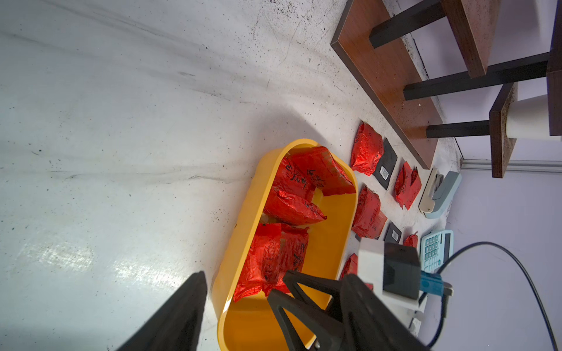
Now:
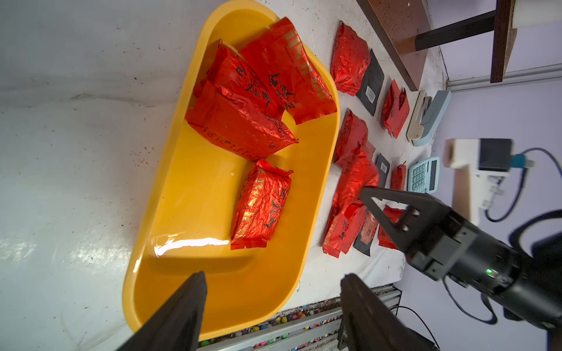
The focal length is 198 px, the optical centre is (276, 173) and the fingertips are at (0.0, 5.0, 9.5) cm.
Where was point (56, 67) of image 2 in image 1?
[186, 160]
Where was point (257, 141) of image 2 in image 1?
[297, 219]
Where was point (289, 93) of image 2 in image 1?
[320, 179]
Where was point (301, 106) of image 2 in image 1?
[328, 186]
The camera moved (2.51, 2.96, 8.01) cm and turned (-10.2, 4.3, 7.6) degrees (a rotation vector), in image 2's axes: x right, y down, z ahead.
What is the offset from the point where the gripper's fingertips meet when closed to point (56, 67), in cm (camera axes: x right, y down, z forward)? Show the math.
Same point in image 1: (186, 160)
Lens distortion: small
Corrected for the turn = (186, 160) rotated by (10.2, -4.3, -7.6) degrees = (162, 137)
Shift in x = 162 - 56 = 106 px
Pixels from centre = 162 - 276 = -114 px
Depth = (focal length * move right - pixels from centre * move ahead) / shift = (198 * 2.51 - (-114) * 8.01) / 106 = (496.98 - (-913.14)) / 106 = 1410.12 / 106 = 13.3 cm
Right of the camera ~ -14.8 cm
Down from the camera ~ -6.7 cm
From the fingertips = (right, down, depth) - fingertips = (-14.8, -6.7, 13.3) - (0.0, 5.0, 9.5) = (-14.8, -11.7, 3.8) cm
Is that point where the fingertips would close? no
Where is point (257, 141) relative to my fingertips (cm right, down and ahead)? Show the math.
Same point in image 1: (297, 219)
Lens distortion: small, but non-square pixels can throw off triangulation
Depth ~ 18.3 cm
Right of the camera ~ -1.8 cm
Down from the camera ~ -2.7 cm
From the fingertips = (right, down, depth) - fingertips = (-1.8, -2.7, 18.3) - (0.0, 5.0, 9.5) = (-1.8, -7.7, 8.8) cm
Is that point where the fingertips would close? no
